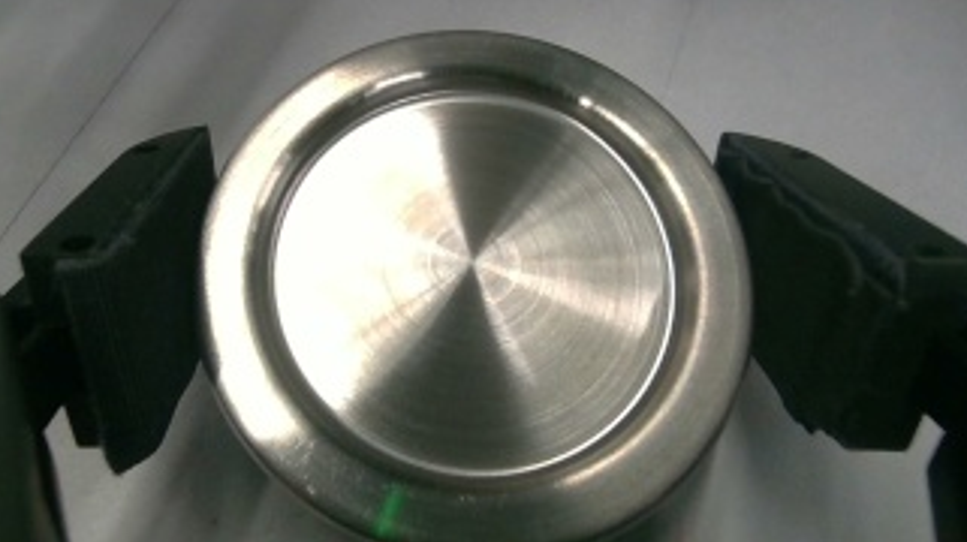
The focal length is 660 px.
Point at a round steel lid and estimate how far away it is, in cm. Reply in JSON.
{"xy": [477, 284], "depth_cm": 7.7}
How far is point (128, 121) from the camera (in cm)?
11.4
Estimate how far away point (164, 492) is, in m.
0.09
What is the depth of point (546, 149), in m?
0.08
